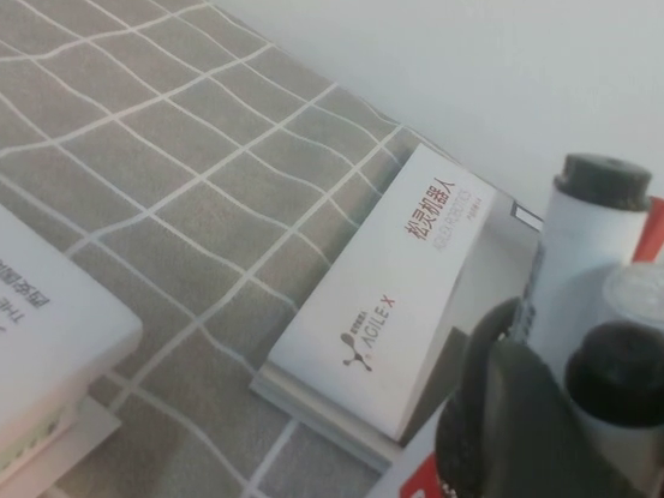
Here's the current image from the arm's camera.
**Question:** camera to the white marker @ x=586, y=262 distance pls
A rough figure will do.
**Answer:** 5 in or so.

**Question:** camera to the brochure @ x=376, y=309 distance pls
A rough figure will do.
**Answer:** 12 in or so.

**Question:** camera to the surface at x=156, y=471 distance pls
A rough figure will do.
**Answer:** 8 in or so.

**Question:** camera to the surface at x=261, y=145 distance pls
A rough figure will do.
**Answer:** 15 in or so.

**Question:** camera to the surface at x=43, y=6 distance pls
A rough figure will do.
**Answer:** 15 in or so.

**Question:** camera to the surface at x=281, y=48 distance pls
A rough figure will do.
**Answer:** 19 in or so.

